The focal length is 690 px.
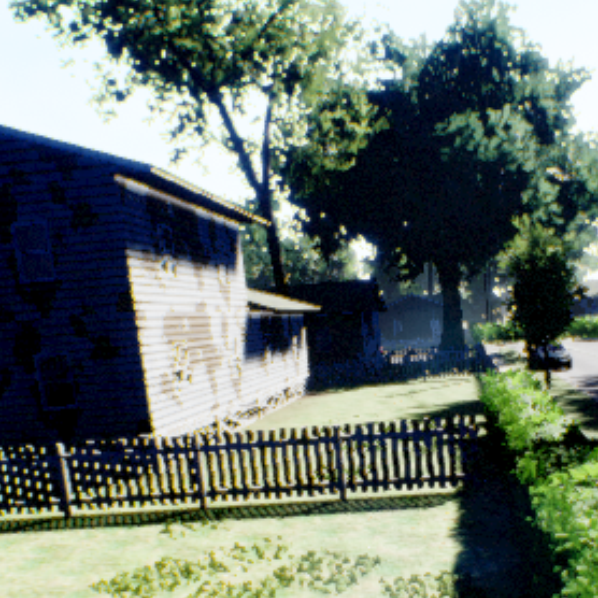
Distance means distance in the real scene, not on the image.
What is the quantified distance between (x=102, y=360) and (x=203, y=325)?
499cm

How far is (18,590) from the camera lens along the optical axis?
36.4ft

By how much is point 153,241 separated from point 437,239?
1308 inches

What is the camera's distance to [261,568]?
34.8ft

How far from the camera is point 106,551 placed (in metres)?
12.7

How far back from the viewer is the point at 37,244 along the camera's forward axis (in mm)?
25288

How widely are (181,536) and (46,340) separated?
9323mm

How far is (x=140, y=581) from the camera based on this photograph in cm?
1072

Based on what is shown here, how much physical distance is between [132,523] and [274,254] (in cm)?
3023

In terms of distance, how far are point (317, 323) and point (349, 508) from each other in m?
32.8

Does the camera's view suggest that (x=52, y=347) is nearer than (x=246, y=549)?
No

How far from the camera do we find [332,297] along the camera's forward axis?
156ft

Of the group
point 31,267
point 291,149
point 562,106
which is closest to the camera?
point 31,267

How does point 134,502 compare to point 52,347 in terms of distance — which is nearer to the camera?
point 134,502

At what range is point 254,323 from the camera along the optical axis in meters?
30.4

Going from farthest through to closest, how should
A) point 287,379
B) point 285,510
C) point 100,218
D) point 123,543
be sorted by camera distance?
point 287,379
point 100,218
point 285,510
point 123,543

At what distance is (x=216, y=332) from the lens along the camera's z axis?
25692 millimetres

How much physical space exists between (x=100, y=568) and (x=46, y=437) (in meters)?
9.56

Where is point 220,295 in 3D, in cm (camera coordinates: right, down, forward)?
(-274, 10, 2669)

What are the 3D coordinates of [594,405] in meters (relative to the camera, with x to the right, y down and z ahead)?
(10.60, 3.75, 23.21)

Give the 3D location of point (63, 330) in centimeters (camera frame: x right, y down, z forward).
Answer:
(-631, 107, 2040)

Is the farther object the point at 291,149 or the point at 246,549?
the point at 291,149

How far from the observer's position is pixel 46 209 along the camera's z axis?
20524 millimetres
